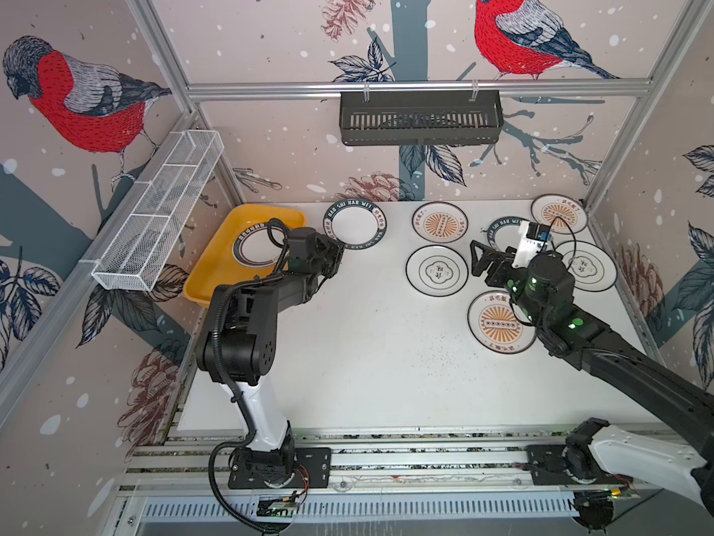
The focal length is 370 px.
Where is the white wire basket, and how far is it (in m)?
(142, 240), 0.735 m
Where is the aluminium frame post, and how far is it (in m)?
(206, 122), 1.012 m
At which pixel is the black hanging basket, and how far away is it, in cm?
(391, 121), 107.2 cm
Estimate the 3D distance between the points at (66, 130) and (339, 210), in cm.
59.9
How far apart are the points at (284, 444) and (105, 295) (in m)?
0.450
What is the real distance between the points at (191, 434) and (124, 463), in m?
0.123
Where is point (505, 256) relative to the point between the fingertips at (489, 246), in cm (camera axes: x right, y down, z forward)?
0.3, 1.7, -10.4
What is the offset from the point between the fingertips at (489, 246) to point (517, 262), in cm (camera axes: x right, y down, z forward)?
2.8, 2.8, -9.9
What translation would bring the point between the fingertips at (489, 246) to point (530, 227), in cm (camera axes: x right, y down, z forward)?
4.7, -3.8, -10.9
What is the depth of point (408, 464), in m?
0.758
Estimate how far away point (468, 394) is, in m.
0.849
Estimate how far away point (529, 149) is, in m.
1.121
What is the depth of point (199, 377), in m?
0.870
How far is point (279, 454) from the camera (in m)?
0.637
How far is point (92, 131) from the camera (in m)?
0.686
